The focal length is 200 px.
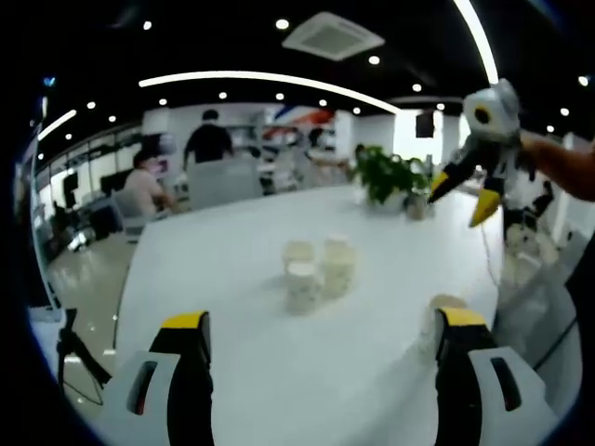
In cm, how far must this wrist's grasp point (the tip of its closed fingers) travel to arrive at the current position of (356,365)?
20.0

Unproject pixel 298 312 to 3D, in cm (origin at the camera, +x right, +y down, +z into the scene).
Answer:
(-3.3, 15.6, 34.6)

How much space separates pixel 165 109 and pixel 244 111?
6.892ft

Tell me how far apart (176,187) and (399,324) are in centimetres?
318.3

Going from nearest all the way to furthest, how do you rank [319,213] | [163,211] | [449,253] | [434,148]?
[449,253] < [319,213] < [163,211] < [434,148]

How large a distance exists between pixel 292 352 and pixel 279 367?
0.034m

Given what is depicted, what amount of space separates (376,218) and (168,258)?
80.5 centimetres

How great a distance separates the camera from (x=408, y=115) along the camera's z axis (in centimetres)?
483.6

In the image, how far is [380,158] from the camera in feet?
2.693

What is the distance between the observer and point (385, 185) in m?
0.818

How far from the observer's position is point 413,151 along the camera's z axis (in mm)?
5079

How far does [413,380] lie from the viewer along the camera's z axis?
0.198 m

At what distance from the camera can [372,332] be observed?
0.975ft

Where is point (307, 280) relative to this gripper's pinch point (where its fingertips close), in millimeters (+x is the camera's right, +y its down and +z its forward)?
(-13, 35, 199)

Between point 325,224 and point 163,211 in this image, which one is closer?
point 325,224

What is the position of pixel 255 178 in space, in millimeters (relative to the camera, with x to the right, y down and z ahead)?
(-382, -309, 1165)

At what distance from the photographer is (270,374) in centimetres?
22.1

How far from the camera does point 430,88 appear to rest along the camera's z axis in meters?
3.247

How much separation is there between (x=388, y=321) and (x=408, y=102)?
6194 mm

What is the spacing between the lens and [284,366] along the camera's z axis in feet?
0.777

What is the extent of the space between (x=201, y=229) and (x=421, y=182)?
95.3cm

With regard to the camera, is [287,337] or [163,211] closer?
[287,337]

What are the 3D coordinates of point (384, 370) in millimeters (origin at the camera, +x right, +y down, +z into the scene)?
(99, 208, 224)

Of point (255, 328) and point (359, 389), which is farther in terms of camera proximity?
point (255, 328)

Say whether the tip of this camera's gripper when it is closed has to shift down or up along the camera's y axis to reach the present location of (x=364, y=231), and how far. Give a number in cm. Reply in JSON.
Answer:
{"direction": "up", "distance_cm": 3.9}

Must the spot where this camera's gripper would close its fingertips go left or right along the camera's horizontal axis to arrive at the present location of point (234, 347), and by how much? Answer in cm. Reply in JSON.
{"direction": "left", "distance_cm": 13.0}

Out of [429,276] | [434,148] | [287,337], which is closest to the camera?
[287,337]
